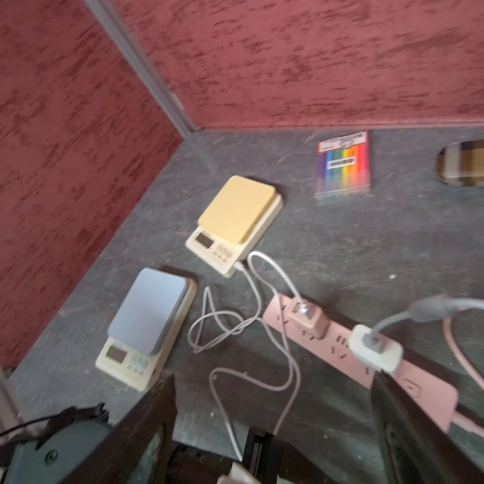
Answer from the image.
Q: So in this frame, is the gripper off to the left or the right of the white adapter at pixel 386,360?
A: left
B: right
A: A
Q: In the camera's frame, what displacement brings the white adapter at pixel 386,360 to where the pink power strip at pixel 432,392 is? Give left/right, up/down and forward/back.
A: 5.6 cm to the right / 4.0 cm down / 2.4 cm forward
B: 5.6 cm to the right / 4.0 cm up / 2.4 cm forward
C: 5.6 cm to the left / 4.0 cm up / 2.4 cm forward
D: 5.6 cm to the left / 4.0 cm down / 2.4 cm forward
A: A
